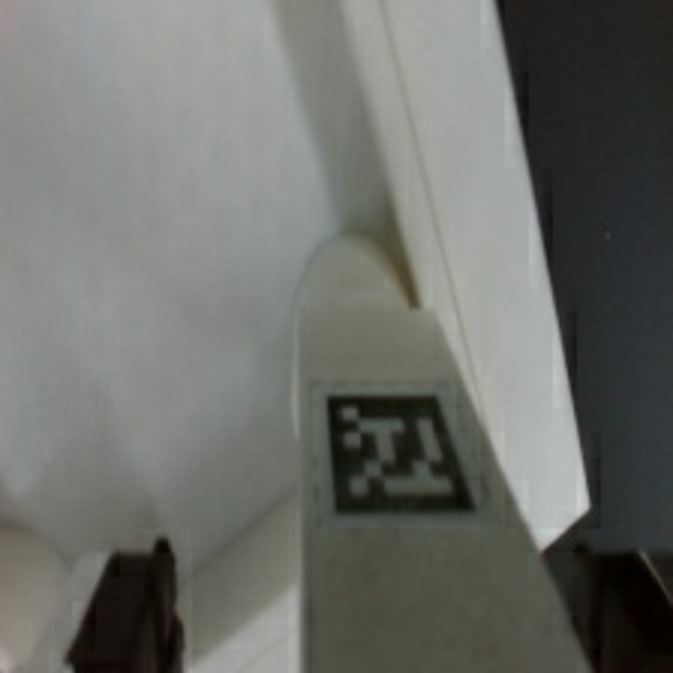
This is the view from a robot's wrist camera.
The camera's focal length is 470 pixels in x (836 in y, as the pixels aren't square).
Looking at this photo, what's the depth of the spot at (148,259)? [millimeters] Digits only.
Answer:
127
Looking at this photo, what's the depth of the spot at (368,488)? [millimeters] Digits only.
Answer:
68
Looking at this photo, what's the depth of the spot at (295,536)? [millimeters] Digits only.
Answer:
134
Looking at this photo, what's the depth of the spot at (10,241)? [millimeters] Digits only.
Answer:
124
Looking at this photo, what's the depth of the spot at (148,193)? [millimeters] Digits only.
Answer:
124
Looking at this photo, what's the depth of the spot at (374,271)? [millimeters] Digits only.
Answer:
113
